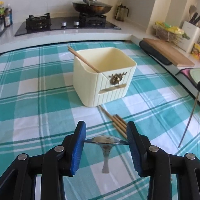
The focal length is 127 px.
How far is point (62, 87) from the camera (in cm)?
42.0
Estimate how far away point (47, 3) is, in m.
0.86
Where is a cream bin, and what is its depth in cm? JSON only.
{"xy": [104, 78], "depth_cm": 31.7}
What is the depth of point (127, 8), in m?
1.07
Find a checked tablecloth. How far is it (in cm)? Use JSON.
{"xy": [28, 104], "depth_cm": 33.9}
